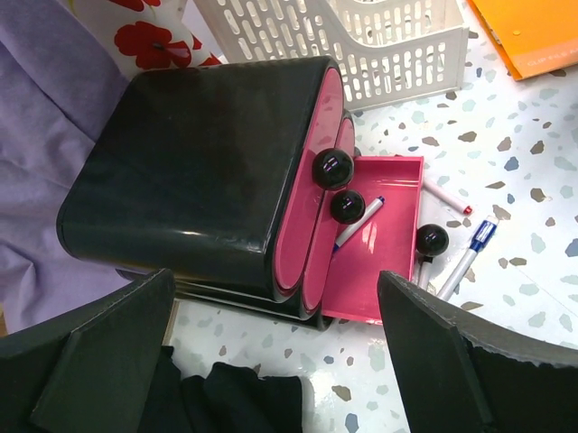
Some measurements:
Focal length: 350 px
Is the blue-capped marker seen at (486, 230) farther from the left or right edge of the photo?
left
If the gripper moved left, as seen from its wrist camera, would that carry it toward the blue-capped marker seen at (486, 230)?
no
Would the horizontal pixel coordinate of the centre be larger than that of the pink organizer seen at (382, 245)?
no
